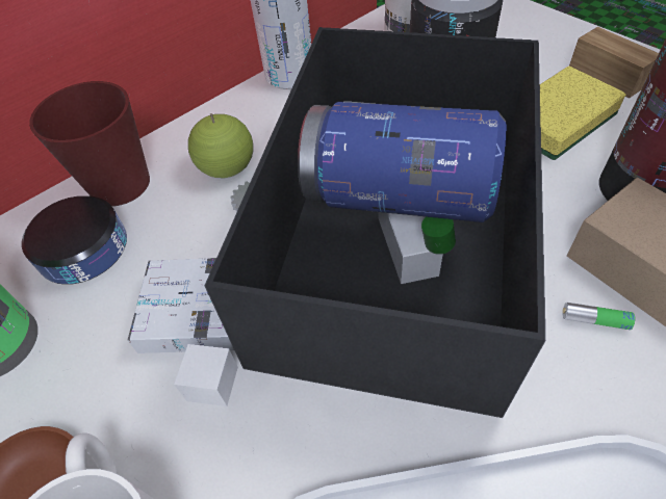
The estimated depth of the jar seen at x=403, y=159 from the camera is 35.4 centimetres.
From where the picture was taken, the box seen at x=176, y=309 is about 42.2 centimetres away.
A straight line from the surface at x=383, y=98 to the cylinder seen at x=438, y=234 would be 20.3 centimetres long.
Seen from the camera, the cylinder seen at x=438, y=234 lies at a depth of 39.7 centimetres.
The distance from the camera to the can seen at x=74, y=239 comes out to 46.1 centimetres.
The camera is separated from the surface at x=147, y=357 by 42.4 centimetres.
